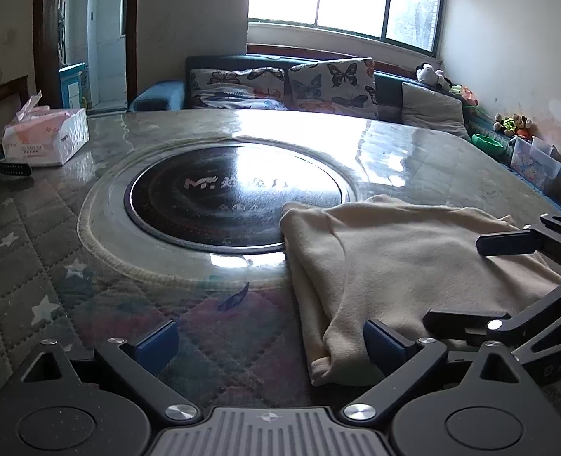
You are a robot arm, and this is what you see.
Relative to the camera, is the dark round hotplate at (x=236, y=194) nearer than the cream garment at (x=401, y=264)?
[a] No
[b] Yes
[a] No

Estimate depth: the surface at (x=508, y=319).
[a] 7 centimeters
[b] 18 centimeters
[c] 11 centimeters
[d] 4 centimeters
[c] 11 centimeters

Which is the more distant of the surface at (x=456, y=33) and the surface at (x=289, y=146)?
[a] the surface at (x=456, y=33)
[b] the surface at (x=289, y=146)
[a] the surface at (x=456, y=33)

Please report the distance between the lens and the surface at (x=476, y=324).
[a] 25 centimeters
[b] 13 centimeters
[b] 13 centimeters

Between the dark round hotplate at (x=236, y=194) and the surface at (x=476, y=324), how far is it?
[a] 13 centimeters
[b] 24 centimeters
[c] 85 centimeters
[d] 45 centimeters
[b] 24 centimeters

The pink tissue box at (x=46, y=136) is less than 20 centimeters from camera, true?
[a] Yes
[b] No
[b] No

